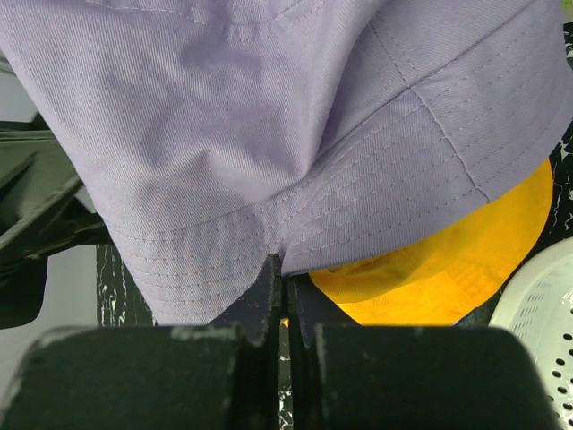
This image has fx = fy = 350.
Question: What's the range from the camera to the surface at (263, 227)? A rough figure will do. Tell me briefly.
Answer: The depth of the surface at (263, 227) is 14 cm.

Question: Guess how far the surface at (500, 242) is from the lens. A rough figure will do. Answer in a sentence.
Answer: The estimated depth of the surface at (500, 242) from the camera is 18 cm.

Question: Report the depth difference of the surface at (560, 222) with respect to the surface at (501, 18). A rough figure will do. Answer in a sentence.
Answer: How much farther the surface at (560, 222) is than the surface at (501, 18) from the camera: 16 cm.

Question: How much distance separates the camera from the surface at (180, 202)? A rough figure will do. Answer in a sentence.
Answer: From the lens, the surface at (180, 202) is about 13 cm away.

